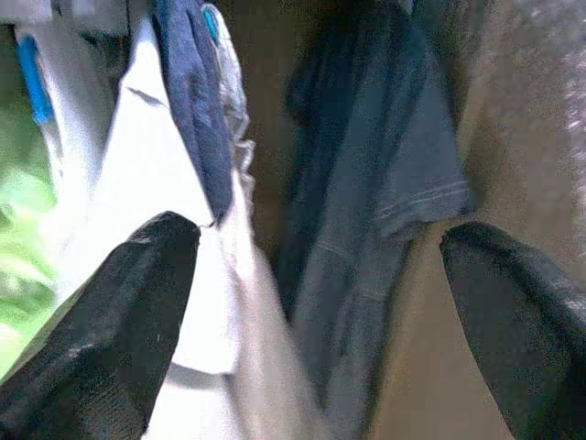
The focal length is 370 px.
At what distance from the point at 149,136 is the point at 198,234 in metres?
0.121

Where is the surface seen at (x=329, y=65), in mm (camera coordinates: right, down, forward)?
(43, -176, 434)

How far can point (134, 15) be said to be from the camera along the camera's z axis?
0.246m

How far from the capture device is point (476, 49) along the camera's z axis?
0.254m

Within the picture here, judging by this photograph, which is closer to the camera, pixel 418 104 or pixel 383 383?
pixel 418 104

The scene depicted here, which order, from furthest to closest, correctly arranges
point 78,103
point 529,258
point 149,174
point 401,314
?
point 401,314 > point 78,103 > point 149,174 > point 529,258

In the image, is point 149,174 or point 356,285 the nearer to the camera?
point 149,174

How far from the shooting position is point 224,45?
23.6 centimetres

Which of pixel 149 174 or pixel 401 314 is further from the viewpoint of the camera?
pixel 401 314

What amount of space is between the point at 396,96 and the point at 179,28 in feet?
0.592

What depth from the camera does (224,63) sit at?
240 mm

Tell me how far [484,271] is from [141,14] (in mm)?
262

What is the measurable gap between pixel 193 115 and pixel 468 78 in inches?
7.67

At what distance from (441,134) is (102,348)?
0.279m

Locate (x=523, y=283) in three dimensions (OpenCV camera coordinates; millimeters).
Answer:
(42, 12, 67)

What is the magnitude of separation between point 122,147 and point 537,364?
0.198m

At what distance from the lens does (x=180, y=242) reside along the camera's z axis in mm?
86

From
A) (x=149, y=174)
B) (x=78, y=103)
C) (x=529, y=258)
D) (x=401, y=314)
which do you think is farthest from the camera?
(x=401, y=314)

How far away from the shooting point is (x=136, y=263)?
0.069 m

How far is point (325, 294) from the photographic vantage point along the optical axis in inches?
18.14

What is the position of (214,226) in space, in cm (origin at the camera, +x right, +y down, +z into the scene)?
(-4.9, 0.7, 23.4)

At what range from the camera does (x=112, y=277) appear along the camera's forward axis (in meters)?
0.065

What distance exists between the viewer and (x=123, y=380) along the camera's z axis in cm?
6.2
